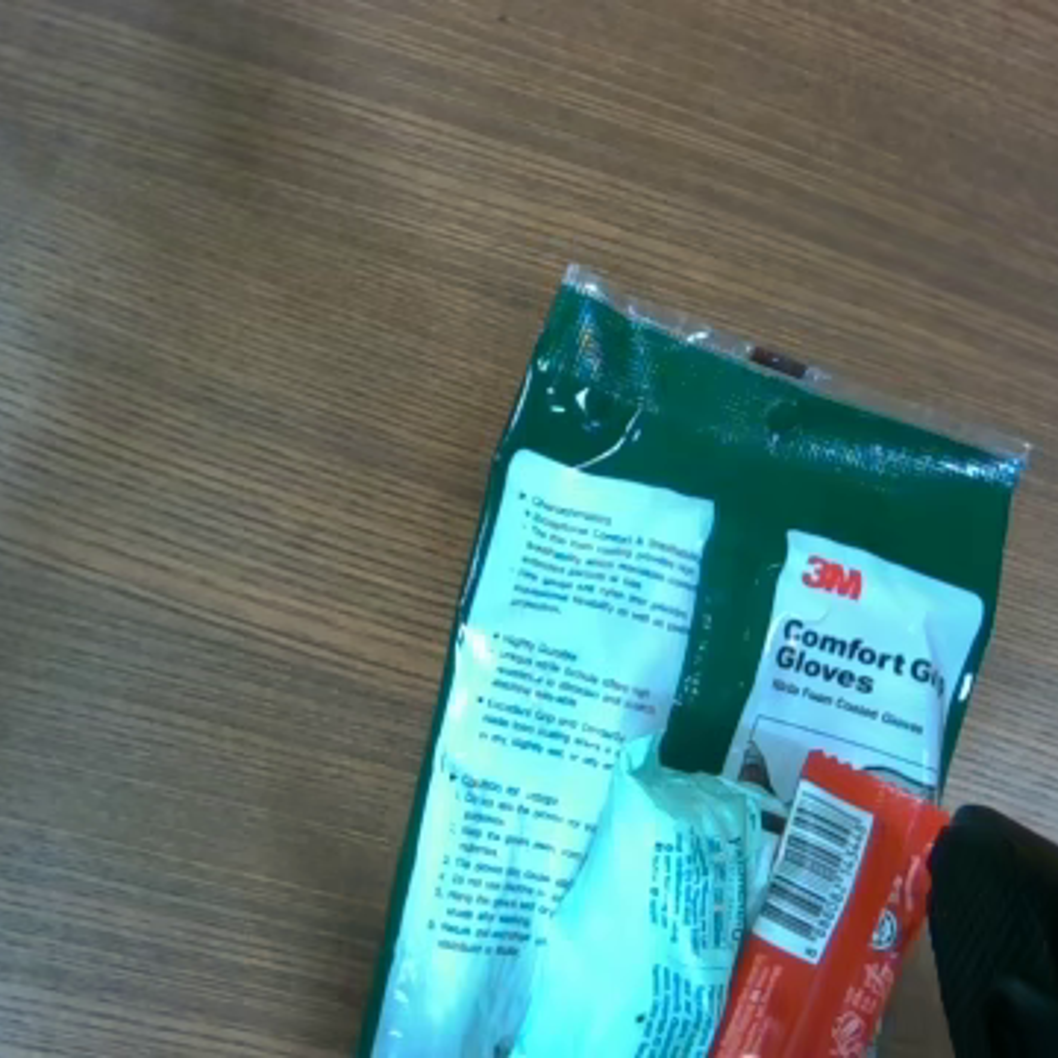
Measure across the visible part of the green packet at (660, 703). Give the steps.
True span ≈ 12.8 cm
Edges: (450, 655), (945, 770)
Apparent span = √((945 - 450)² + (770 - 655)²) = 508 px
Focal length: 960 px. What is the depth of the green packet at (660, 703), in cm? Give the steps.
Depth = focal length × true span / apparent span = 960 × 12.8 / 508 = 24.2 cm
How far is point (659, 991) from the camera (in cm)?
18.8
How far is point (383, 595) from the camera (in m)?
0.232
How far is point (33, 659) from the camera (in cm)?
21.8
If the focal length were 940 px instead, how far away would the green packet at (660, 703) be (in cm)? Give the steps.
Depth = focal length × true span / apparent span = 940 × 12.8 / 508 = 23.7 cm
